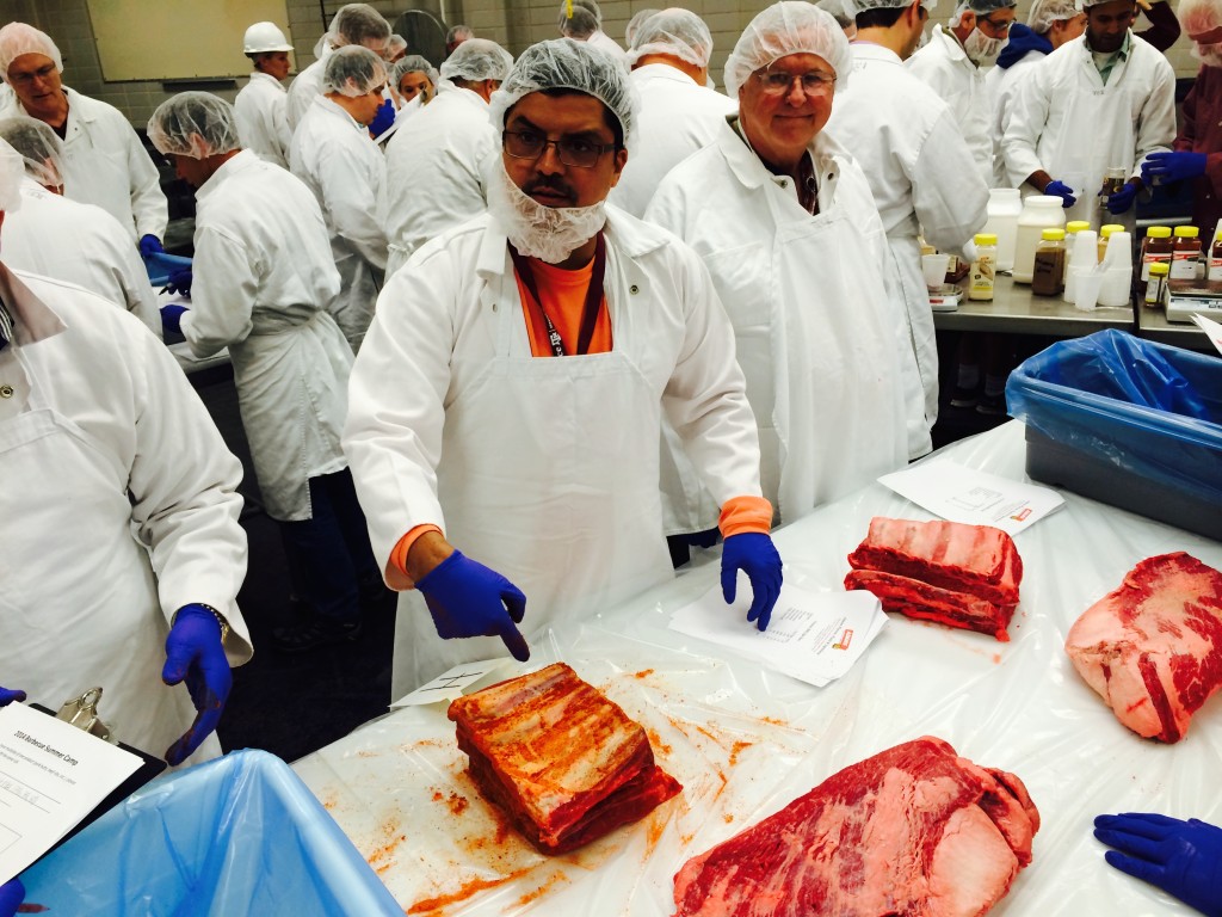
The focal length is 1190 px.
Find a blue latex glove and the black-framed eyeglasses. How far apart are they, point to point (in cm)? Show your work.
Blue latex glove: at (198, 674), depth ≈ 139.3 cm
Black-framed eyeglasses: at (562, 147), depth ≈ 158.8 cm
Difference across the image ≈ 78.7 cm
Depth difference = 158.8 - 139.3 = 19.5 cm
Straight-line distance = √(difference across the image² + depth difference²) = √(78.7² + 19.5²) = 81.1 cm
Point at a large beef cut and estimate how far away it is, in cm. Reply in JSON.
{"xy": [559, 758], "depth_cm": 129.5}
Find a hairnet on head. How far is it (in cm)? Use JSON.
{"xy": [569, 77], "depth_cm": 157.6}
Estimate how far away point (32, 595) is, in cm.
136.5
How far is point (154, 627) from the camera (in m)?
1.488
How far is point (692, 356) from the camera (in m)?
1.776
